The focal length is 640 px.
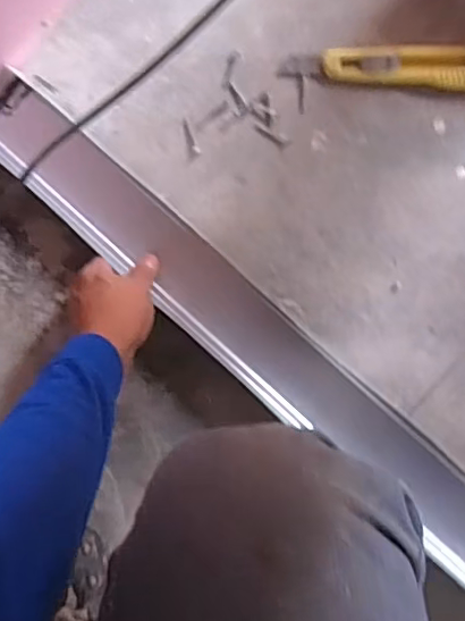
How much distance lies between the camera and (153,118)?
620 millimetres

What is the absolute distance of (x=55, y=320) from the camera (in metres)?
0.639

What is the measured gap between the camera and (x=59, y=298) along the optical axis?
62.2cm

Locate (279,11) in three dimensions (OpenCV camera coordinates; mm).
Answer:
(45, -283, 596)

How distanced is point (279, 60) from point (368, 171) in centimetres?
13.5

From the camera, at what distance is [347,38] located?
592mm

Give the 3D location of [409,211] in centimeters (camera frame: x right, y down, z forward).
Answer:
(16.6, -9.3, 59.8)

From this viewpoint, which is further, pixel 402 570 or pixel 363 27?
pixel 363 27

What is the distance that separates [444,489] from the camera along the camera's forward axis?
0.590 meters

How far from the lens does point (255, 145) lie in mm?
610

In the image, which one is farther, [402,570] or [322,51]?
[322,51]

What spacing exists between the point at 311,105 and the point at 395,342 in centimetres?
23.9

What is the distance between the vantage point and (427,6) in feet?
1.913

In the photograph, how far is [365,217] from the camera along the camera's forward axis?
1.973ft

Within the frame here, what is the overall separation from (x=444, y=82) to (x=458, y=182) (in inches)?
3.59

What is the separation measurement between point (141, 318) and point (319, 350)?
17.7 cm

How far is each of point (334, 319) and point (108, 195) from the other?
246 mm

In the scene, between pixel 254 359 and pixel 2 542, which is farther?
pixel 254 359

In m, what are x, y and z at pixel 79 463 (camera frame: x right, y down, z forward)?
(-0.099, 0.099, 0.413)

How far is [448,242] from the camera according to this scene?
599 mm

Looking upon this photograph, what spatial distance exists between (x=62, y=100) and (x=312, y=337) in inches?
13.26
